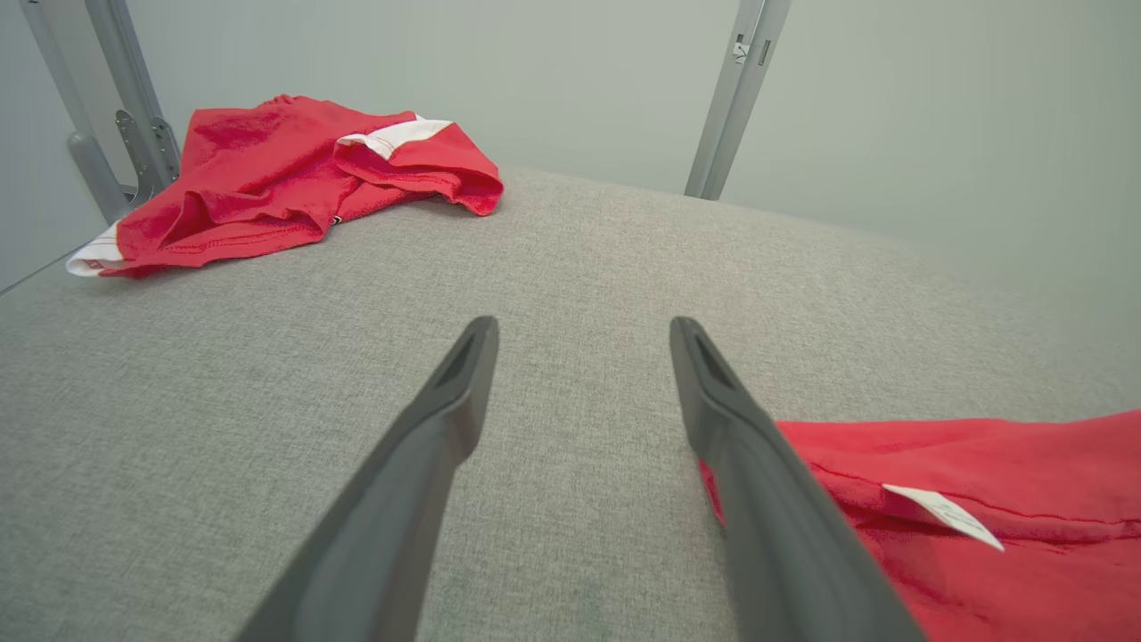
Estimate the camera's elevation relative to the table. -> Around 7.1 inches.
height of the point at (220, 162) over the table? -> Around 0.7 inches.
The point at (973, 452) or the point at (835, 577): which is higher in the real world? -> The point at (835, 577).
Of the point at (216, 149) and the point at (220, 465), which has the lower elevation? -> The point at (220, 465).
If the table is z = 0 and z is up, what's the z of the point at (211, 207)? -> Around 0.6 inches.
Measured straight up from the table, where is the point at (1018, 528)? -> Around 0.9 inches.
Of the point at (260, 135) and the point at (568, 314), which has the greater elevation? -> The point at (260, 135).
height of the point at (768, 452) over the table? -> Around 4.7 inches.
